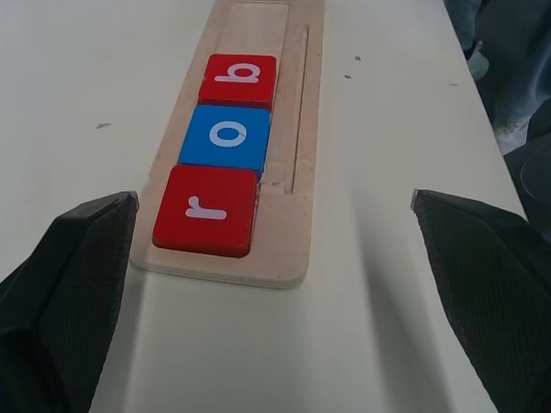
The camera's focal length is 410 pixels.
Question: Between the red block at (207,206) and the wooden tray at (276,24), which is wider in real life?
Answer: The wooden tray

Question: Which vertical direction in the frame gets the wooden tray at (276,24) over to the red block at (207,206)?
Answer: Down

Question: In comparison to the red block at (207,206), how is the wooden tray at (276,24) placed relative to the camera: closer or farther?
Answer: Farther

